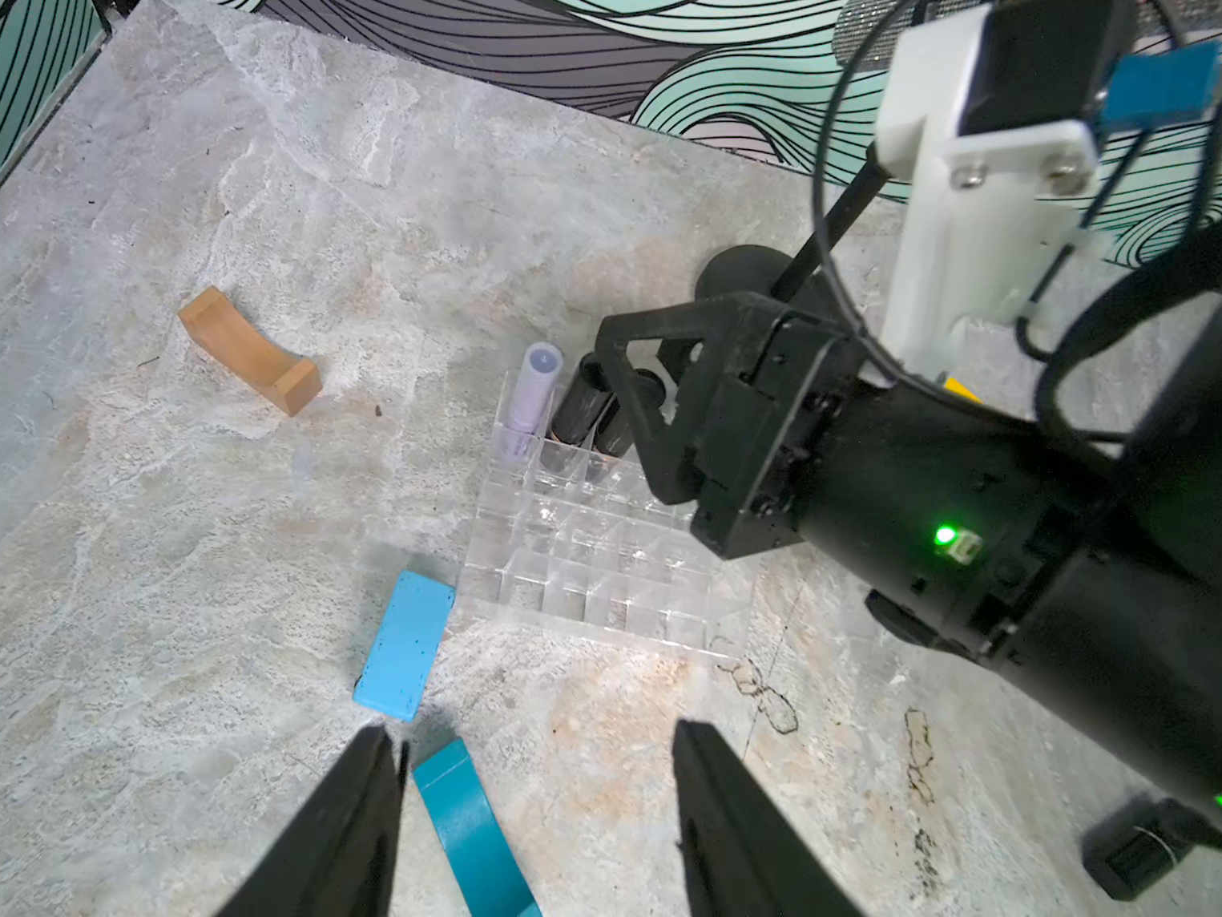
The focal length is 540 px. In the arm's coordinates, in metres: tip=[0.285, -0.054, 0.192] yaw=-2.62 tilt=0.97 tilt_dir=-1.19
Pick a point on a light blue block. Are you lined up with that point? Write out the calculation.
Light blue block: pixel (406, 644)
Spot straight below the gripper: (463, 750)
Gap right in the image ≈ -0.028 m
Gap up in the image ≈ 0.039 m
Image right, in the arm's axes = (cos(yaw), sin(yaw)) = (cos(-2.62), sin(-2.62)) = (-0.867, -0.498)
Image up, in the arm's axes = (-sin(yaw), cos(yaw)) = (0.498, -0.867)
Move = gap right · image right + gap up · image up = -0.028 · (-0.867, -0.498) + 0.039 · (0.498, -0.867) = (0.044, -0.020) m
New position = tip + move = (0.285, -0.054) + (0.044, -0.020) = (0.329, -0.074) m
Length of the move = √(0.044² + (-0.020)²) = 0.048 m
Lined up (within 0.02 m)? 0.048 ≥ 0.02, so no
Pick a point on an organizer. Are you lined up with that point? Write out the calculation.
Organizer: pixel (597, 555)
Spot straight below the gripper: (463, 750)
Gap right in the image ≈ 0.072 m
Gap up in the image ≈ 0.091 m
Image right, in the arm's axes = (cos(yaw), sin(yaw)) = (cos(-2.62), sin(-2.62)) = (-0.867, -0.498)
Image up, in the arm's axes = (-sin(yaw), cos(yaw)) = (0.498, -0.867)
Move = gap right · image right + gap up · image up = 0.072 · (-0.867, -0.498) + 0.091 · (0.498, -0.867) = (-0.017, -0.115) m
New position = tip + move = (0.285, -0.054) + (-0.017, -0.115) = (0.268, -0.169) m
Length of the move = √((-0.017)² + (-0.115)²) = 0.116 m
Lined up (within 0.02 m)? 0.116 ≥ 0.02, so no
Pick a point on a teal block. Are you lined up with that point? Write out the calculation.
Teal block: pixel (465, 830)
Spot straight below the gripper: (463, 750)
Gap right in the image ≈ 0.004 m
Gap up in the image ≈ -0.029 m
Image right, in the arm's axes = (cos(yaw), sin(yaw)) = (cos(-2.62), sin(-2.62)) = (-0.867, -0.498)
Image up, in the arm's axes = (-sin(yaw), cos(yaw)) = (0.498, -0.867)
Move = gap right · image right + gap up · image up = 0.004 · (-0.867, -0.498) + (-0.029) · (0.498, -0.867) = (-0.018, 0.023) m
New position = tip + move = (0.285, -0.054) + (-0.018, 0.023) = (0.267, -0.031) m
Length of the move = √((-0.018)² + 0.023²) = 0.029 m
Lined up (within 0.02 m)? 0.029 ≥ 0.02, so no
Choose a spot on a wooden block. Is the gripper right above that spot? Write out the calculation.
Wooden block: pixel (254, 351)
Spot straight below the gripper: (463, 750)
Gap right in the image ≈ -0.128 m
Gap up in the image ≈ 0.187 m
Image right, in the arm's axes = (cos(yaw), sin(yaw)) = (cos(-2.62), sin(-2.62)) = (-0.867, -0.498)
Image up, in the arm's axes = (-sin(yaw), cos(yaw)) = (0.498, -0.867)
Move = gap right · image right + gap up · image up = -0.128 · (-0.867, -0.498) + 0.187 · (0.498, -0.867) = (0.204, -0.098) m
New position = tip + move = (0.285, -0.054) + (0.204, -0.098) = (0.489, -0.152) m
Length of the move = √(0.204² + (-0.098)²) = 0.226 m
Lined up (within 0.02 m)? 0.226 ≥ 0.02, so no
